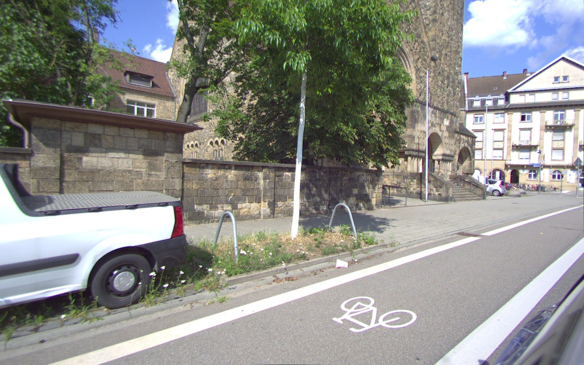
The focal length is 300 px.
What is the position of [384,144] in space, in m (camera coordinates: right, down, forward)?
(4.10, -1.44, 12.93)

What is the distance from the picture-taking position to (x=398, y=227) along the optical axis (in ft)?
29.2

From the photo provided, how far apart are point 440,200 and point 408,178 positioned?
104 inches

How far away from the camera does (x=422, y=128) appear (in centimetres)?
2195

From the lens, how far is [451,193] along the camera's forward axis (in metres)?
19.4

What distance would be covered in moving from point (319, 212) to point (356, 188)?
231cm

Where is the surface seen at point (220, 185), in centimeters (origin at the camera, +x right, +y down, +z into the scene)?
(-193, 19, 864)

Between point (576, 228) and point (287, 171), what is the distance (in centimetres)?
936

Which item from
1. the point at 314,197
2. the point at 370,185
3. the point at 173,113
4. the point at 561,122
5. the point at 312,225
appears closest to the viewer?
the point at 312,225

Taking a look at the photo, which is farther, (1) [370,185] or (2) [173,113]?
(2) [173,113]

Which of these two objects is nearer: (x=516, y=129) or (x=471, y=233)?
(x=471, y=233)

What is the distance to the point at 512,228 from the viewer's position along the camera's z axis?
9.55 m

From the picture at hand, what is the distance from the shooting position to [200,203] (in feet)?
27.1

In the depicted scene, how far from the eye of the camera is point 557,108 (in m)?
55.9

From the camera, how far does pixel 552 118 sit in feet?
184

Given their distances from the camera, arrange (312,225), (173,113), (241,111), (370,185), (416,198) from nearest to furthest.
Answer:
(312,225) → (241,111) → (370,185) → (416,198) → (173,113)

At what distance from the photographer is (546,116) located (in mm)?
56660

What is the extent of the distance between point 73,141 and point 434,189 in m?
19.8

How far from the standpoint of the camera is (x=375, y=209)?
13.0 m

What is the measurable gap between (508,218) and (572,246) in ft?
17.8

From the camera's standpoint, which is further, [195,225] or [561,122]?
[561,122]

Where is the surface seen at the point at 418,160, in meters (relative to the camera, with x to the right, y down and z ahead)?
(9.59, -1.33, 22.21)

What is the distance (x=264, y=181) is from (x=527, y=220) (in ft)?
33.2
